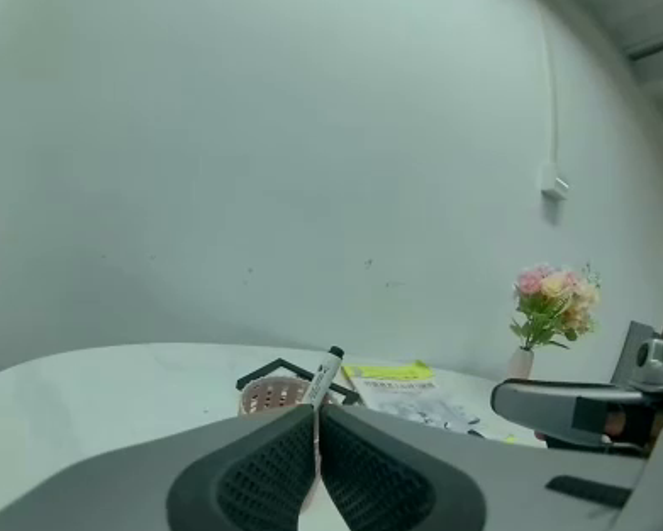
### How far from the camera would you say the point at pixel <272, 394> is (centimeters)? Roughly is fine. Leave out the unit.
22

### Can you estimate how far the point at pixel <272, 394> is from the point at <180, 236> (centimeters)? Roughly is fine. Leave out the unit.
41

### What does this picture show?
It shows a gripper with a white marker at its fingertips over a white table that has a pink basket, a packet and a vase of flowers.

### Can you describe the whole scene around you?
My gripper is at the bottom of the view, with a white marker at its dark fingertips, facing a white table against a plain pale wall. A pink basket and a yellow and white packet are on the table, and a vase of pink and cream flowers stands to the right. More grey and black equipment is at the right edge, and a small white box with a conduit running up from it is on the wall.

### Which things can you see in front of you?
I can see a white marker with a black cap, a pink basket, a yellow and white packet, a vase of flowers, a white table and a small white box on the wall.

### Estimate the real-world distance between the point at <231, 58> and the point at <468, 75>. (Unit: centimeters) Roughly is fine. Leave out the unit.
60

